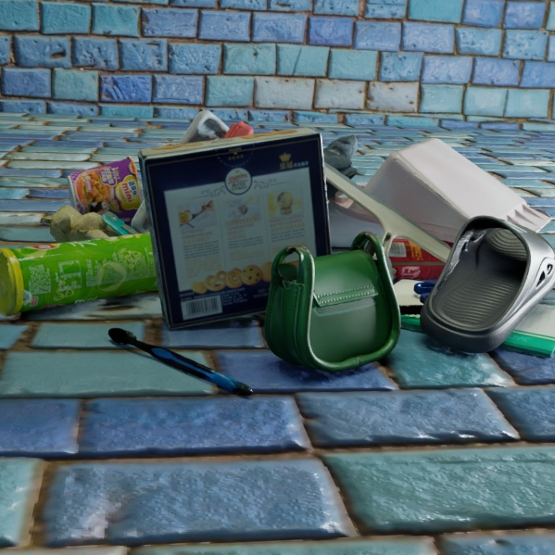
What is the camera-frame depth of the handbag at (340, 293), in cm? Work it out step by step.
Edge pixels: (361, 233), (361, 367)
Real span across the line of sight ≈ 12.5 cm
Span in the image = 367 - 233 = 134 px
Focal length ≈ 850 px
Depth = focal length * real span / span in the image = 850 * 12.5 / 134 = 79.3 cm
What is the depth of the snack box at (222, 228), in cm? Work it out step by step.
Edge pixels: (152, 240), (328, 215)
Real span across the line of sight ≈ 18.3 cm
Span in the image = sqrt((328 - 152)^2 + (240 - 215)^2) = 178 px
Depth = focal length * real span / span in the image = 850 * 18.3 / 178 = 87.4 cm
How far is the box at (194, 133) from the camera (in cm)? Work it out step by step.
Edge pixels: (131, 226), (244, 121)
Real span across the line of sight ≈ 20.7 cm
Span in the image = sqrt((244 - 131)^2 + (226 - 121)^2) = 154 px
Depth = focal length * real span / span in the image = 850 * 20.7 / 154 = 114.3 cm
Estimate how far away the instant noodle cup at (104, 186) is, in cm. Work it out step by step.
Edge pixels: (69, 190), (141, 190)
Real span across the line of sight ≈ 10.8 cm
Span in the image = 141 - 69 = 72 px
Depth = focal length * real span / span in the image = 850 * 10.8 / 72 = 127.5 cm
